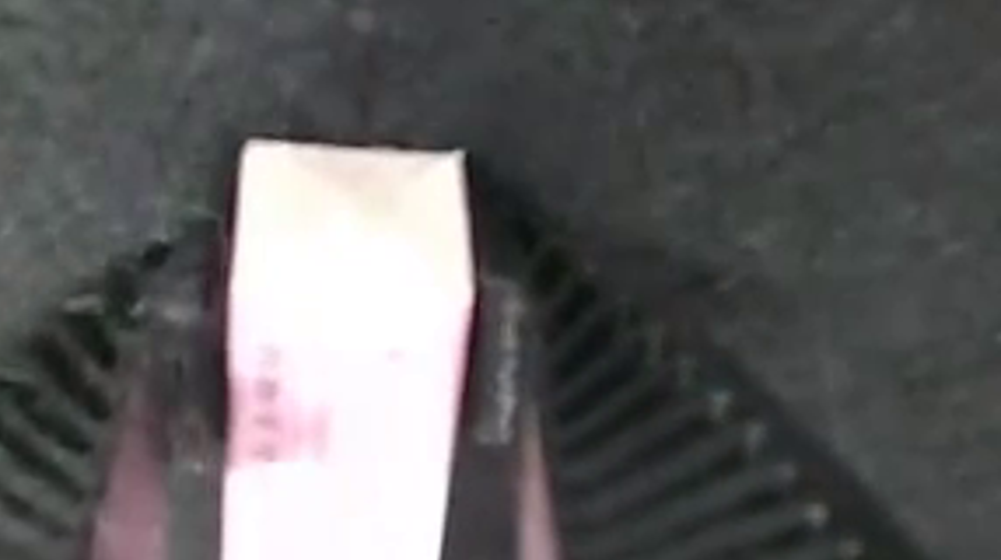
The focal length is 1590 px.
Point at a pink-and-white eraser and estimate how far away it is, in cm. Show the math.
Position in the image: (334, 495)
Endpoints: (222, 482), (445, 496)
Span in pixels = sqrt((445 - 222)**2 + (496 - 482)**2) = 223 px
Real span ~ 1.7 cm
Depth = focal length * real span / span in pixels = 1590 * 1.7 / 223 = 12.1 cm
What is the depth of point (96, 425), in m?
0.104
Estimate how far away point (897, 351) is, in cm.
11.7
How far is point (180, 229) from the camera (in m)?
0.119
